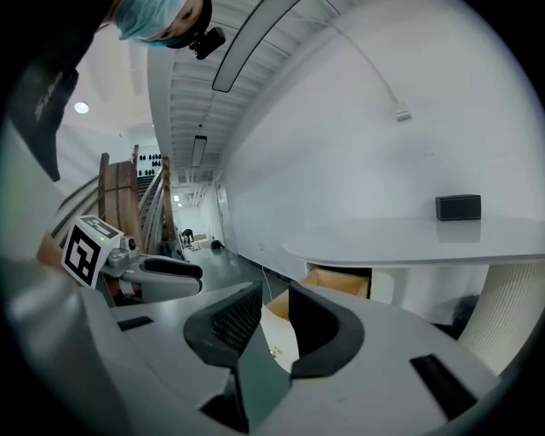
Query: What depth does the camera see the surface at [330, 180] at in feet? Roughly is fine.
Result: roughly 3ft
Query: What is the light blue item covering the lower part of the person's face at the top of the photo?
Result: It is a face mask.
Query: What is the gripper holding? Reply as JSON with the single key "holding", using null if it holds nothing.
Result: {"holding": null}
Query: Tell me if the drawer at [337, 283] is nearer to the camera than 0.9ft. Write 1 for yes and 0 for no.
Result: 0
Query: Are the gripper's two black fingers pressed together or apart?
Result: Apart, with a gap between them
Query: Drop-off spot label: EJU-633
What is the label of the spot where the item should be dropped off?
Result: EJU-633
